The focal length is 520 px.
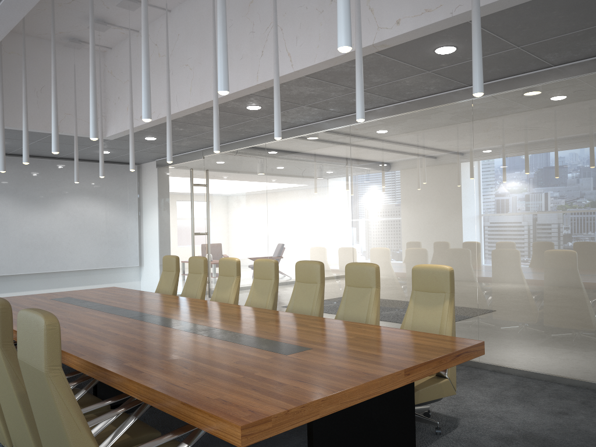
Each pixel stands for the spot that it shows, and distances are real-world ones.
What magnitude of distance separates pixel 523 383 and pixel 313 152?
15.1ft

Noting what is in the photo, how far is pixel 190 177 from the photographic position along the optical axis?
11.2m

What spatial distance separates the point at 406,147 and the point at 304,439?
425 centimetres

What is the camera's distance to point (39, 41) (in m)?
8.41

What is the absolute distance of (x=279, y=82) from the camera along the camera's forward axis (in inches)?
191

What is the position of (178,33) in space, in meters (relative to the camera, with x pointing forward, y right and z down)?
(7.33, -1.69, -2.70)

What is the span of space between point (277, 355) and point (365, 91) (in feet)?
13.3

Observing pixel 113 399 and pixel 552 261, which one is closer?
pixel 113 399

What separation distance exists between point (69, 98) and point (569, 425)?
27.8ft

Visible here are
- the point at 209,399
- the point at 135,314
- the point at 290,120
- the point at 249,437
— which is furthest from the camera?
the point at 290,120

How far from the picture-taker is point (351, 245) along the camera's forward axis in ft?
25.9

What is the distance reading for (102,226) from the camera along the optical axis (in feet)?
39.7

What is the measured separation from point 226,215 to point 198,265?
261 centimetres

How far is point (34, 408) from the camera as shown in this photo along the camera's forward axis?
268 centimetres

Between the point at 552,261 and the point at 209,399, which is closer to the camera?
the point at 209,399

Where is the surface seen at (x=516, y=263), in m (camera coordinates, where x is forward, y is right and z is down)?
(6.05, 2.56, 0.47)

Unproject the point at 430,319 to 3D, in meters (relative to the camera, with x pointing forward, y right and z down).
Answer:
(4.85, 1.24, 0.90)

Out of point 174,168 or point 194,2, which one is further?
point 174,168

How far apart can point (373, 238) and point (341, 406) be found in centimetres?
493

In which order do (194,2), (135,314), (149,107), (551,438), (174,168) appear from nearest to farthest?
(149,107) → (551,438) → (135,314) → (194,2) → (174,168)

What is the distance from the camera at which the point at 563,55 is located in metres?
5.31

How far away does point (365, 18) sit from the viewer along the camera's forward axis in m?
4.89

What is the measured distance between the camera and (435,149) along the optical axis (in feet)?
22.4
